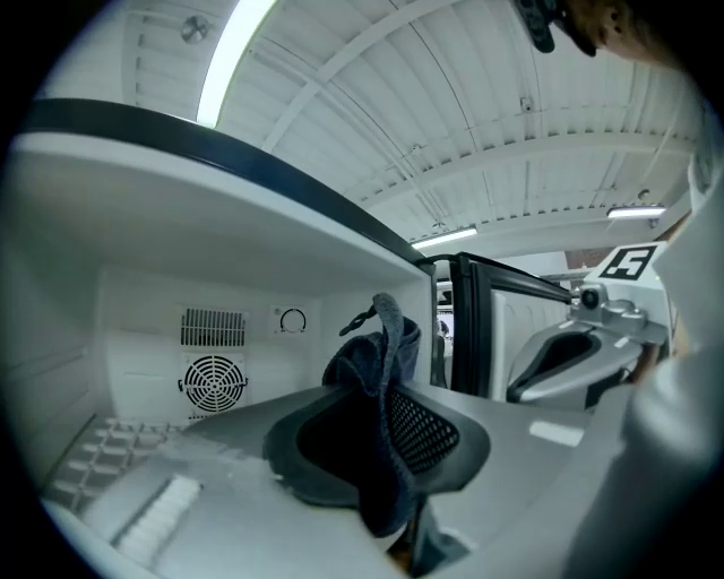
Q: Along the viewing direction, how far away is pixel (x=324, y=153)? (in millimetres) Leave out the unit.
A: 1568
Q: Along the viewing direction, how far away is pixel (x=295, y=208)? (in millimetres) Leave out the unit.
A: 75
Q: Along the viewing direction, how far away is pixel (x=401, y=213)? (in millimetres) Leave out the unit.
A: 2646
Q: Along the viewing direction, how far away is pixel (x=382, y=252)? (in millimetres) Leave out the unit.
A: 127
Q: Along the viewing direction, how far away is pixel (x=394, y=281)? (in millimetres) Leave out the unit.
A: 185
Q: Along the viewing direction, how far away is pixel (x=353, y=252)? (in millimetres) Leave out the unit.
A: 115
